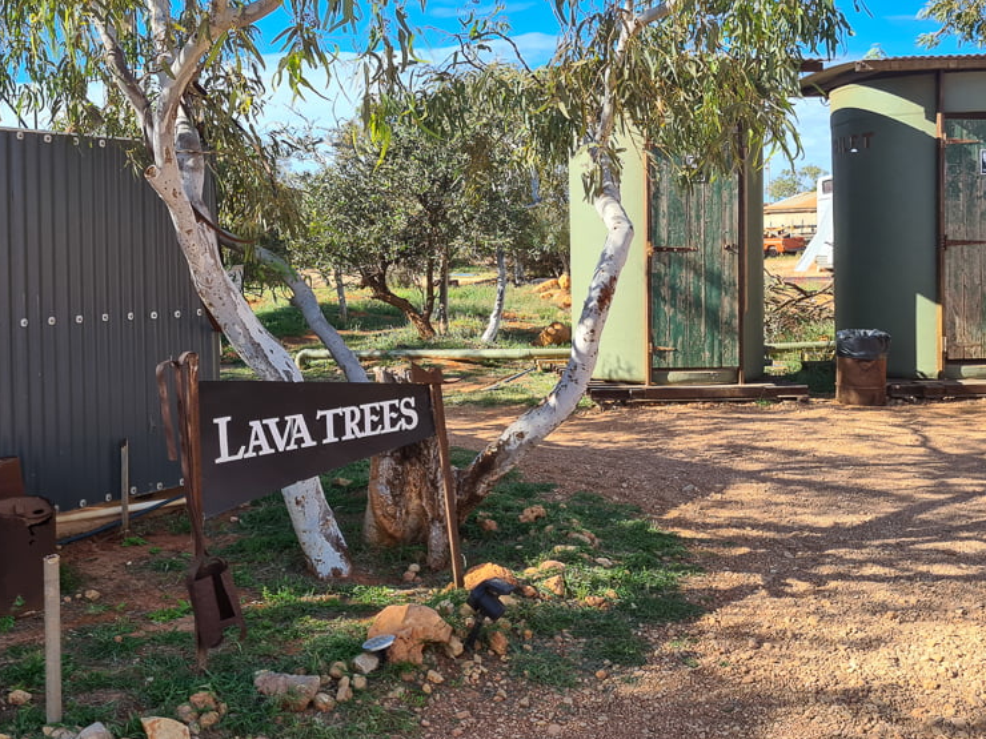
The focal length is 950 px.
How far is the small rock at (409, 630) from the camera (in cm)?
376.0
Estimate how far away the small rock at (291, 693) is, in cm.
336.3
